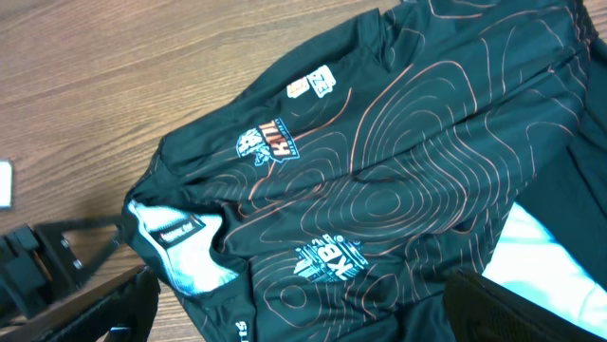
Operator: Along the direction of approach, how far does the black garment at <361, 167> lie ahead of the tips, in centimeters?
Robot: 22.0 cm in the pointing direction.
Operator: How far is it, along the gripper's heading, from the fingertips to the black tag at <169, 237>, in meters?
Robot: 0.199 m.
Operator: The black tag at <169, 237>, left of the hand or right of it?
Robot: Pretty sure it's left.
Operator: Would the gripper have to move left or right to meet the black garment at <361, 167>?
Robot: Right, as far as I can tell.
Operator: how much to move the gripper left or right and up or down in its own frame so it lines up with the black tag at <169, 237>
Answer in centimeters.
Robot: The alignment correction needed for the black tag at <169, 237> in the gripper's frame is 14.4 cm left and 13.3 cm down.
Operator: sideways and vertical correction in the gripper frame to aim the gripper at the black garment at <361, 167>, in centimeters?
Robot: It's 6.2 cm right and 5.9 cm down in the gripper's frame.
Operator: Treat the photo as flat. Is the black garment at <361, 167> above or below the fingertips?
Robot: In the photo, the black garment at <361, 167> is above the fingertips.
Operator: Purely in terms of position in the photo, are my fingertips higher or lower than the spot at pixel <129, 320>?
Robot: The fingertips are higher in the photo.
